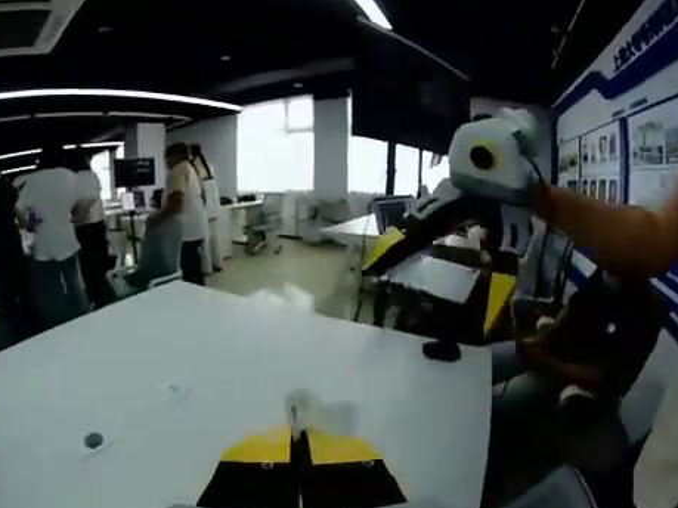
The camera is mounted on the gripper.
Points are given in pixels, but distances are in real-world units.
What's the length of the vector from point (307, 98) to point (371, 21)? Reply in plain English.
=> My estimate is 498.7 cm.
which one is more distant point (76, 483) or point (299, 381)
Reply in plain English.
=> Point (299, 381) is the more distant one.
Depth to point (124, 208), please. Reply in plain English.
=> It's 309.9 cm away.
